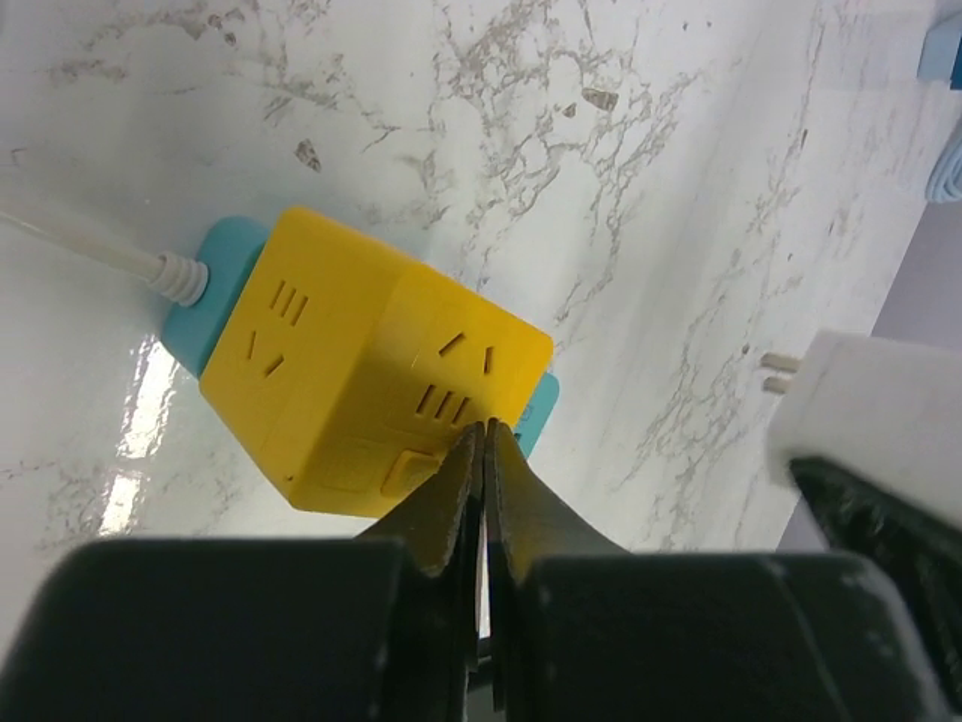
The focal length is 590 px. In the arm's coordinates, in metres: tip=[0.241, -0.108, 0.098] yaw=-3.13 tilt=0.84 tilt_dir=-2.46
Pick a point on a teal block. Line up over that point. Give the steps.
Teal block: at (232, 247)
Spot straight below the gripper: (314, 340)
Gap right in the picture ≈ -0.030 m
Gap up in the picture ≈ 0.040 m
Picture right, in the arm's axes = (cos(yaw), sin(yaw)) = (cos(-3.13), sin(-3.13)) = (-1.000, -0.012)
Picture up, in the arm's axes = (-sin(yaw), cos(yaw)) = (0.012, -1.000)
Move = gap right · picture right + gap up · picture up = -0.030 · (-1.000, -0.012) + 0.040 · (0.012, -1.000) = (0.030, -0.040) m
New position = tip + move = (0.241, -0.108) + (0.030, -0.040) = (0.271, -0.148) m
Length of the move = √(0.030² + (-0.040)²) = 0.050 m
Lined up before moving (within 0.02 m)? 0.050 ≥ 0.02, so no
